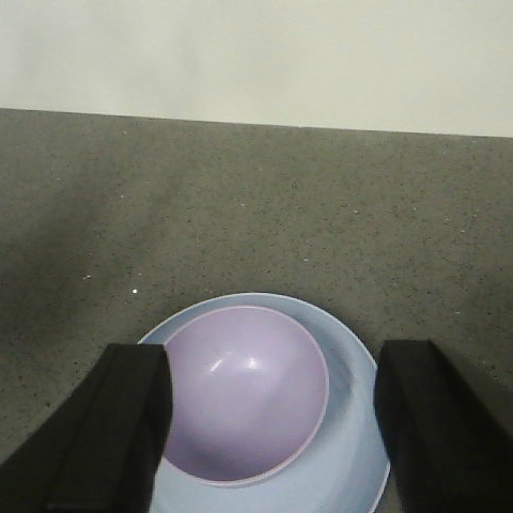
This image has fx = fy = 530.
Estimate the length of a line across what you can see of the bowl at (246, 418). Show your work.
True size ≈ 12.9 cm
Edge pixels: (246, 484), (248, 305)
Apparent size = √((248 − 246)² + (484 − 305)²) = 179 px
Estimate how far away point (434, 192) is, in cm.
56.1
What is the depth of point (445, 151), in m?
0.60
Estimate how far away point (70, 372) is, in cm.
46.6
